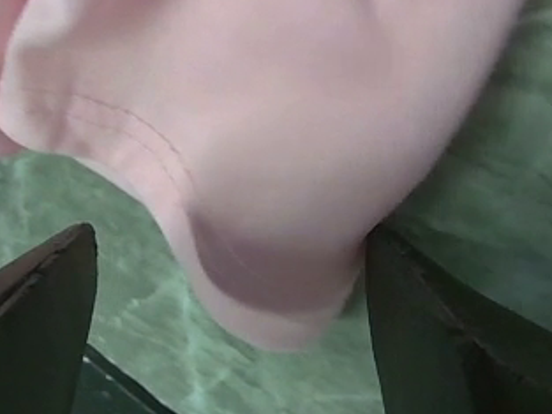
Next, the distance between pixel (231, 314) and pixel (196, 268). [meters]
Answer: 0.013 meters
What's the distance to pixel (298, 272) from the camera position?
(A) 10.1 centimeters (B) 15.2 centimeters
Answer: (B)
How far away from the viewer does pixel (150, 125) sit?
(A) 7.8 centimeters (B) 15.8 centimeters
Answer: (B)
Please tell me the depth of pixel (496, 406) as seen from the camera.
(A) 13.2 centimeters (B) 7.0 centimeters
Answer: (B)
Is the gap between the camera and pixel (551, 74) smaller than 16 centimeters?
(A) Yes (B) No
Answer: (A)
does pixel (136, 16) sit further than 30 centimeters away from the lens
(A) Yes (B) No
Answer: (B)
